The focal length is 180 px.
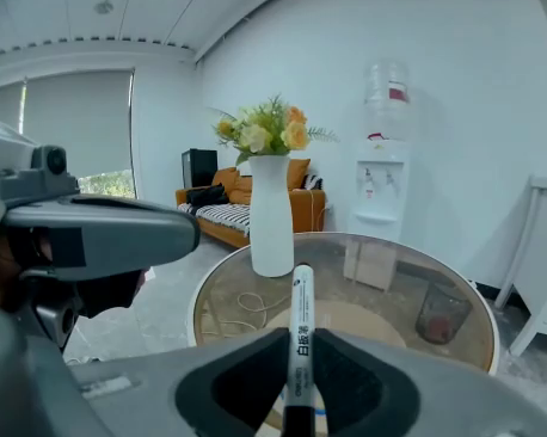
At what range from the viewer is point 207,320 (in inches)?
10.42

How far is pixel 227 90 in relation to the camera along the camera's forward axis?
222.7cm

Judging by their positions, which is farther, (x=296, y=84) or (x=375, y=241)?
(x=296, y=84)

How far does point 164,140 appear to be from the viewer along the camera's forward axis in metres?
2.733

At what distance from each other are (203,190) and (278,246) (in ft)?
5.533

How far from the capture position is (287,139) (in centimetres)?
25.5

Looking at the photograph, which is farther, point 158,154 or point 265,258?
point 158,154

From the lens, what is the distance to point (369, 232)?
919 mm

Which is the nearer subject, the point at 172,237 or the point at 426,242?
the point at 172,237

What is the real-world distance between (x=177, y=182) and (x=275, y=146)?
3202mm

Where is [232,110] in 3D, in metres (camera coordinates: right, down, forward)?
(-0.563, -1.407, 2.213)

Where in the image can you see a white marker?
(302, 289)

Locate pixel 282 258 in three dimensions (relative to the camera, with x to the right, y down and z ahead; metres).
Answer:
(0.018, 0.083, 0.365)

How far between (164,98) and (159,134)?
61.5 centimetres

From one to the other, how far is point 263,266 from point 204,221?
1374mm

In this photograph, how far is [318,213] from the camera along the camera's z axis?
1.395m

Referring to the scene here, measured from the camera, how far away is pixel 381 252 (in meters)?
0.464

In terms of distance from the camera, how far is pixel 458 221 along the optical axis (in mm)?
748
